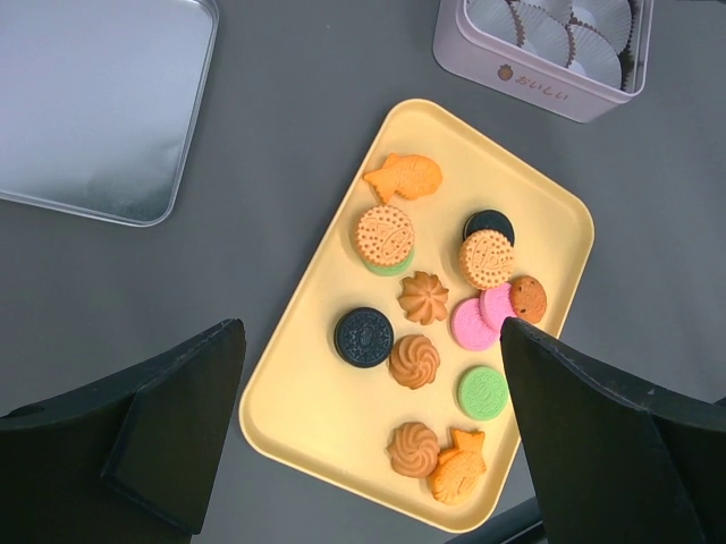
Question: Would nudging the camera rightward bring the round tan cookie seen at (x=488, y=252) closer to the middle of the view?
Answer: yes

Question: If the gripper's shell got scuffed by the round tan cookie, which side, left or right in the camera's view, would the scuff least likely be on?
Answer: left

